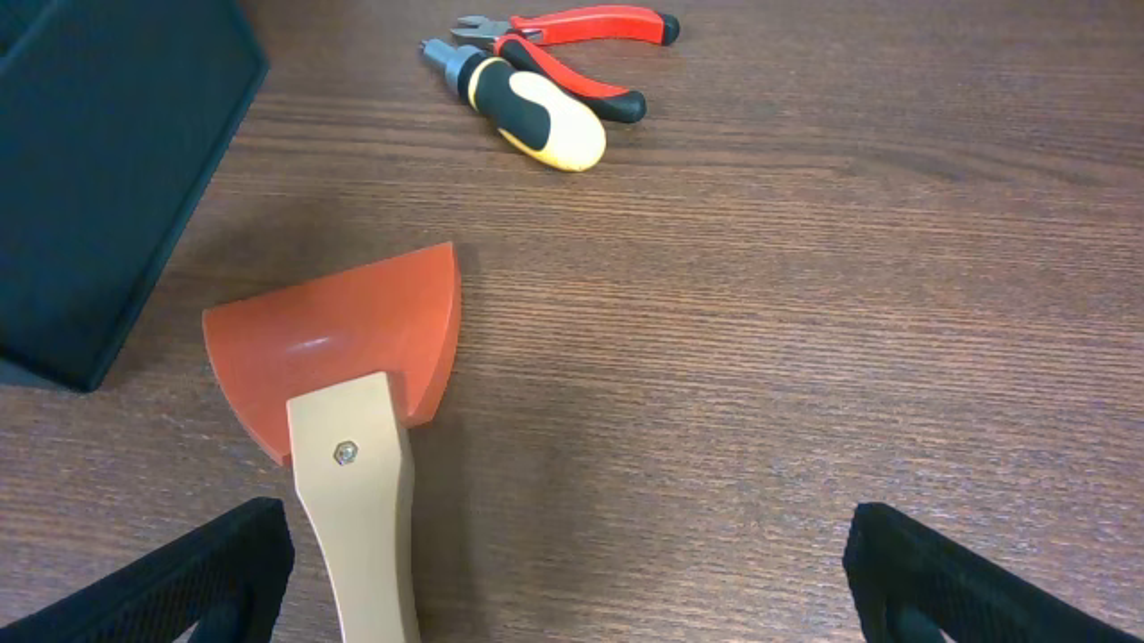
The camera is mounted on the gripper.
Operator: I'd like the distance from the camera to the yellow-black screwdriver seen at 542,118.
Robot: 229 millimeters
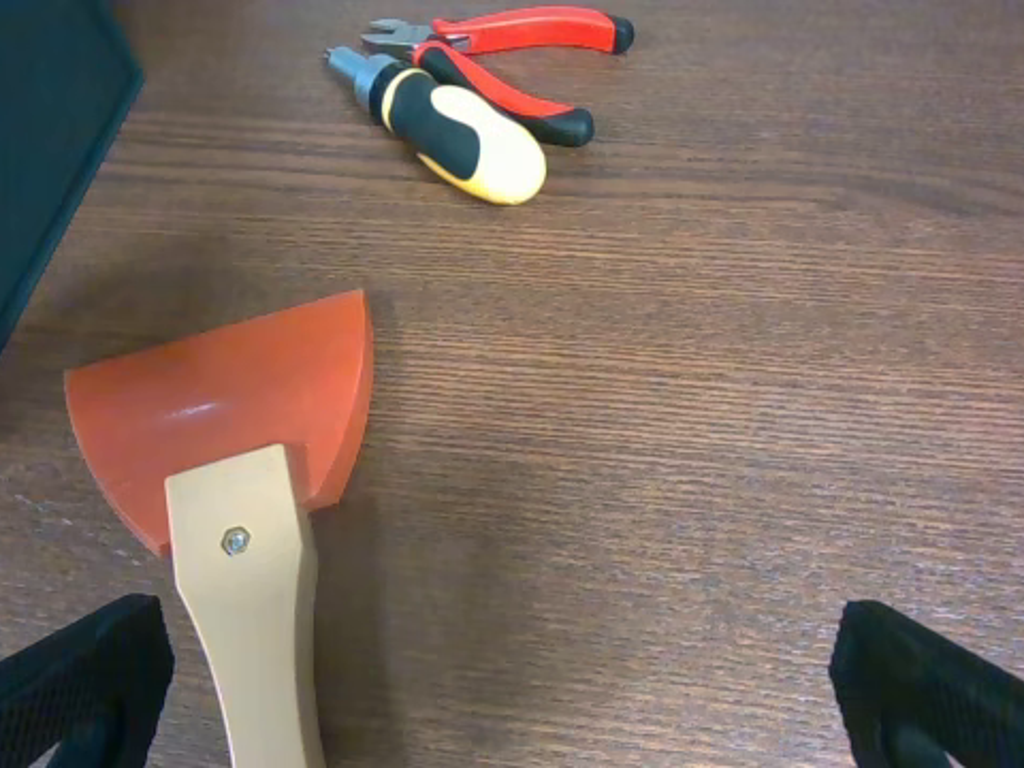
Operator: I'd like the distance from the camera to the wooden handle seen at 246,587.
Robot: 174 millimeters
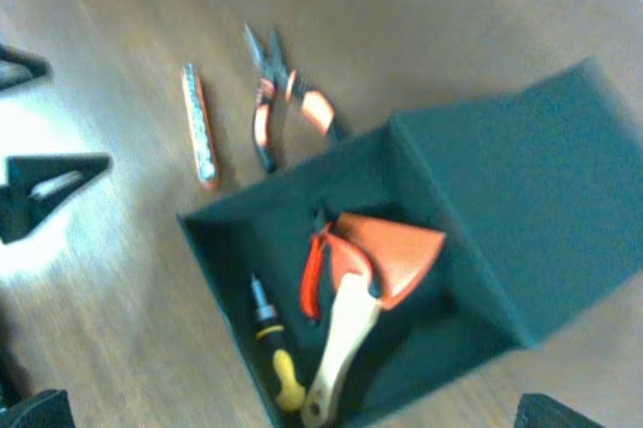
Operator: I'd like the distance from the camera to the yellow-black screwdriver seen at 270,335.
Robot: 386 millimeters
